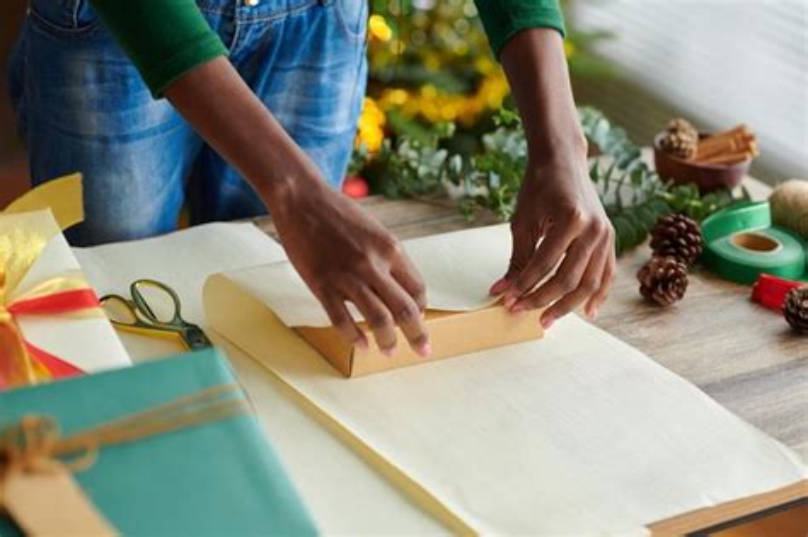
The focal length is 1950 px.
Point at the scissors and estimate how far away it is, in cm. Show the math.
Position in the image: (152, 314)
Endpoints: (101, 297), (210, 343)
Apparent size = sqrt((210 - 101)**2 + (343 - 297)**2) = 118 px
True size ~ 11.5 cm
Depth = focal length * true size / apparent size = 1950 * 11.5 / 118 = 190.0 cm
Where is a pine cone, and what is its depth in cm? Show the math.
Position in the image: (677, 239)
Endpoints: (655, 225), (699, 253)
Apparent size = sqrt((699 - 655)**2 + (253 - 225)**2) = 52 px
True size ~ 5.7 cm
Depth = focal length * true size / apparent size = 1950 * 5.7 / 52 = 213.8 cm
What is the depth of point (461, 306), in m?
1.873
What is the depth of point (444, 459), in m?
1.709
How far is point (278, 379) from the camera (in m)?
1.820
